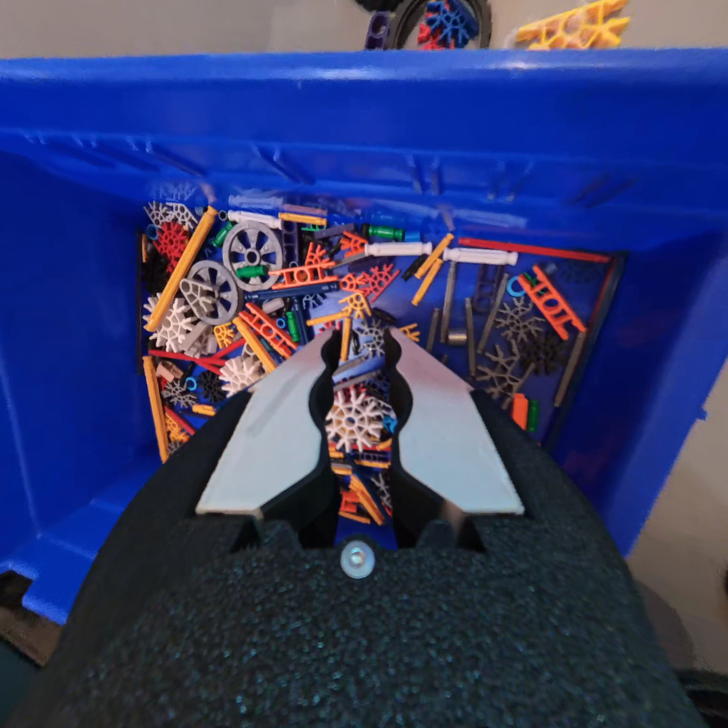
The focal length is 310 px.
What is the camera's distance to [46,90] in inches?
3.11

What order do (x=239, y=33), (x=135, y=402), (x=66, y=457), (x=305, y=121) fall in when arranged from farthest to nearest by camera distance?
(x=135, y=402), (x=66, y=457), (x=239, y=33), (x=305, y=121)

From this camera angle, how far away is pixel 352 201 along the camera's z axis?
0.125 metres

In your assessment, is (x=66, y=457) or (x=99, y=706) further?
(x=66, y=457)

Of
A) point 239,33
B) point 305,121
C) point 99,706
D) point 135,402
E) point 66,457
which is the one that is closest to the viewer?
point 99,706

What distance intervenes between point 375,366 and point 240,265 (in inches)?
3.83

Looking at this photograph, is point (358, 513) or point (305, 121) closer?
point (305, 121)

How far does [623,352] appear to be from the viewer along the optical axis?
0.124 m

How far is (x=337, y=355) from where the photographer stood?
0.124 meters

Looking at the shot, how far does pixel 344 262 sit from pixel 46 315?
0.508 feet

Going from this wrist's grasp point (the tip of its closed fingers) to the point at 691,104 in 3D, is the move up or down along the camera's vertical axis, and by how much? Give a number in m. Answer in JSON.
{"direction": "up", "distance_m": 0.028}

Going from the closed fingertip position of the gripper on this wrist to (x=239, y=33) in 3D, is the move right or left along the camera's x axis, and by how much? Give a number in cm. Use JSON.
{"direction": "left", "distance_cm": 6.3}

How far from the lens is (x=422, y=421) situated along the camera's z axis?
8.4cm

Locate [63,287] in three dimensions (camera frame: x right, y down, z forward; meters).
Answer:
(-0.158, -0.040, 0.160)

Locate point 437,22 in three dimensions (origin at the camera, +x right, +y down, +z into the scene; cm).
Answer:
(3.0, -14.0, 12.5)

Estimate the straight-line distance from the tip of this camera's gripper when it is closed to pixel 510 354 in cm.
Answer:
7.6

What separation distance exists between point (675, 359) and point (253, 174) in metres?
0.160

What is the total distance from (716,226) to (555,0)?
0.369 ft

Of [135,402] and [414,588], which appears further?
[135,402]

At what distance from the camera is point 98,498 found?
0.652 feet

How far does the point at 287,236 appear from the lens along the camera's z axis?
0.168 meters

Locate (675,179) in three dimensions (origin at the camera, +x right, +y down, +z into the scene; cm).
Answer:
(7.4, -4.4, 7.2)

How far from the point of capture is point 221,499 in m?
0.065

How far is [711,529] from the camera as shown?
0.158m

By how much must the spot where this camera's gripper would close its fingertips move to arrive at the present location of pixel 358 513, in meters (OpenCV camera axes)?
(-0.004, 0.114, 0.050)

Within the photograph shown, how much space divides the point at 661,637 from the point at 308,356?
0.264 m

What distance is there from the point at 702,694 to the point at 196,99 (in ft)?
0.806
